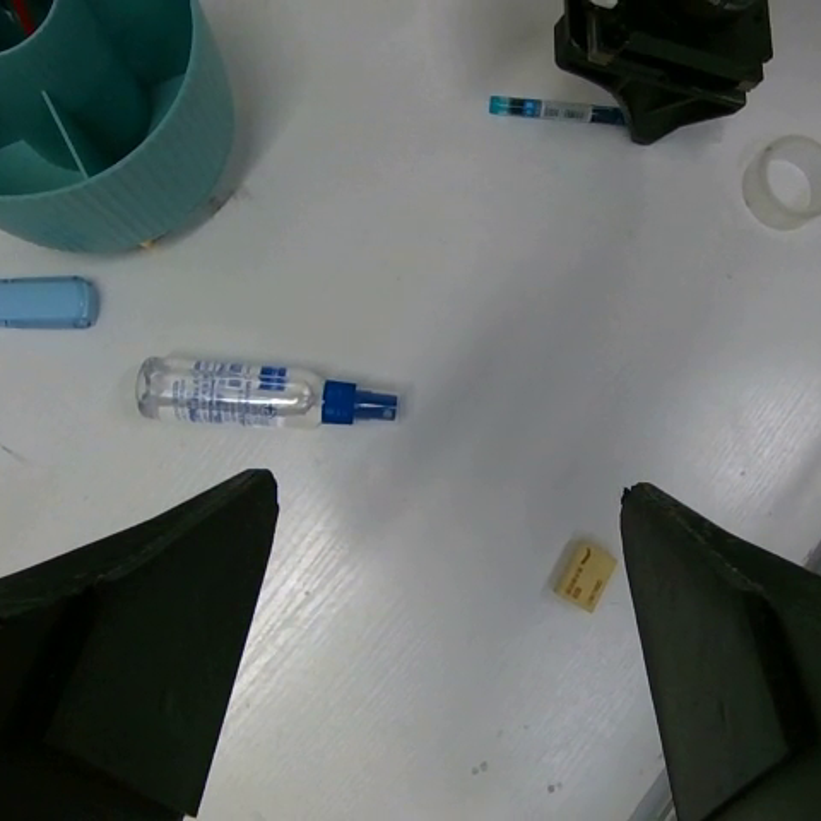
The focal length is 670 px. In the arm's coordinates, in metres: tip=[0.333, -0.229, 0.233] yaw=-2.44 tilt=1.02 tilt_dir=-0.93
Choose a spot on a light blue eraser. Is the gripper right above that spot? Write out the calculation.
Light blue eraser: at (11, 303)
Spot straight below the gripper: (422, 500)
Error right in the picture ≈ -0.213 m
Error up in the picture ≈ 0.099 m
Picture right, in the arm's axes = (cos(yaw), sin(yaw)) = (cos(-2.44), sin(-2.44)) = (-0.764, -0.645)
Picture up, in the arm's axes = (-sin(yaw), cos(yaw)) = (0.645, -0.764)
Move = error right × picture right + error up × picture up = -0.213 × (-0.764, -0.645) + 0.099 × (0.645, -0.764) = (0.227, 0.062) m
New position = tip + move = (0.333, -0.229) + (0.227, 0.062) = (0.560, -0.167) m
Distance to move = √(0.227² + 0.062²) = 0.235 m
Lined up (within 0.02 m)? 0.235 ≥ 0.02, so no
